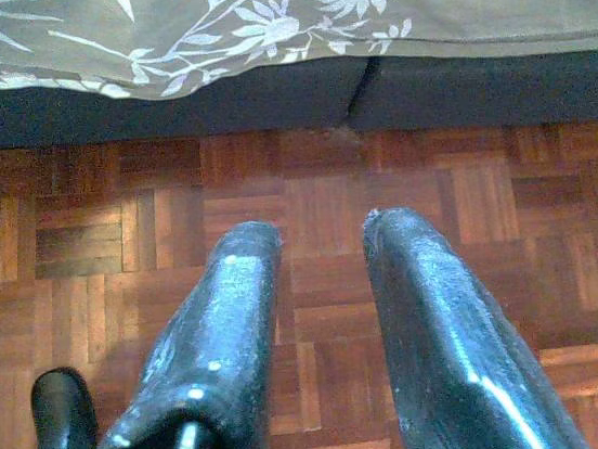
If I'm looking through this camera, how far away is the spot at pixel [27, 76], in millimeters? 384
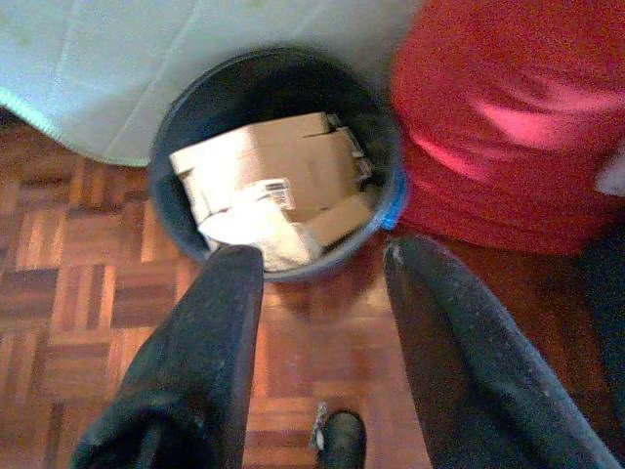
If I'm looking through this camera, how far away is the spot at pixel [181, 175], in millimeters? 467
